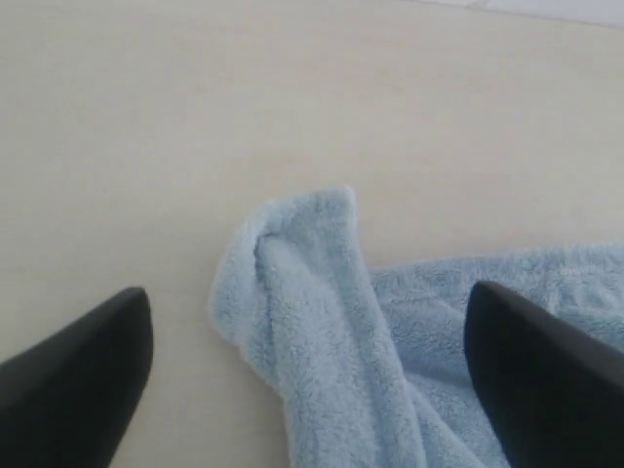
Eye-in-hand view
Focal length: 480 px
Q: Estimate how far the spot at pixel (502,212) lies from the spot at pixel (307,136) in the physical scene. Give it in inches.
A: About 5.8 in, straight-line.
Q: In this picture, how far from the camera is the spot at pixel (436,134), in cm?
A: 35.7 cm, roughly.
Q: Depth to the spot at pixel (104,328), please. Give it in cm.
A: Around 9.3 cm.
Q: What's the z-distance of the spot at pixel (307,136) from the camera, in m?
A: It's 0.319 m away.
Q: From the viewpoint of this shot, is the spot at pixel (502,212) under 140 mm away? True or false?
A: False
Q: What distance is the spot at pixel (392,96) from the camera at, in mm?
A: 365 mm.
